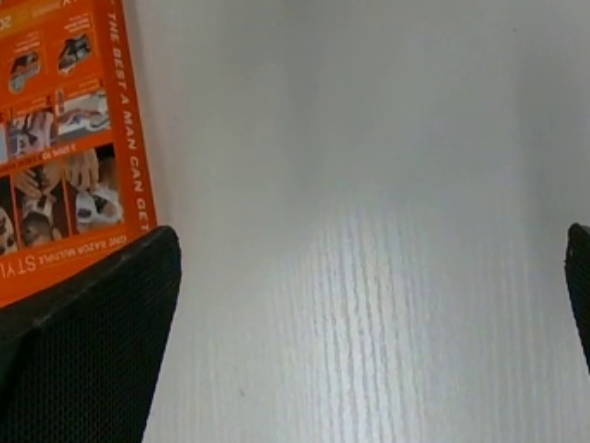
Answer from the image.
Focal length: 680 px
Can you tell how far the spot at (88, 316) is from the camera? About 110 millimetres
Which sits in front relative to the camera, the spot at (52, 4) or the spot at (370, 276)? The spot at (370, 276)
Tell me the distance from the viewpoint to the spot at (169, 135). About 352 millimetres
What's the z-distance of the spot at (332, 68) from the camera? About 316 millimetres
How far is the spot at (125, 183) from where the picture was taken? About 340 millimetres
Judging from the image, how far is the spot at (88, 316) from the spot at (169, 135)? About 252 millimetres
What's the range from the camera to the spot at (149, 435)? About 354 millimetres
